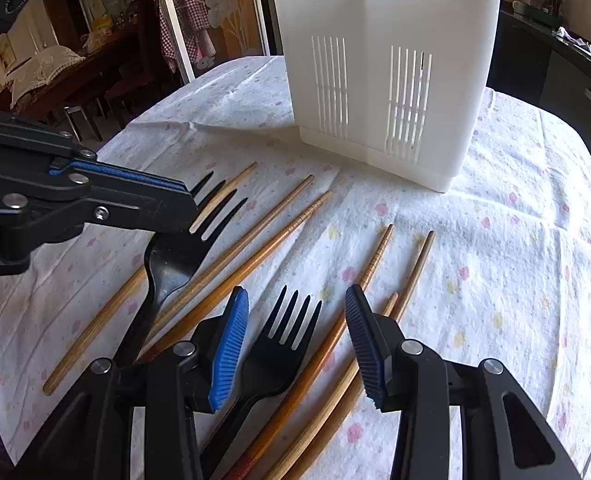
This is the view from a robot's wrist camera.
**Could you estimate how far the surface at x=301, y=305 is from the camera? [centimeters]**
14.8 cm.

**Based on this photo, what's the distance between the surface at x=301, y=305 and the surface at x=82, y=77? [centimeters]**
197.9 cm.

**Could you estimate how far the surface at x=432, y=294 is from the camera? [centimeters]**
14.1 cm.

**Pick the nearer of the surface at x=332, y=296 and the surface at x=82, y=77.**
The surface at x=332, y=296.

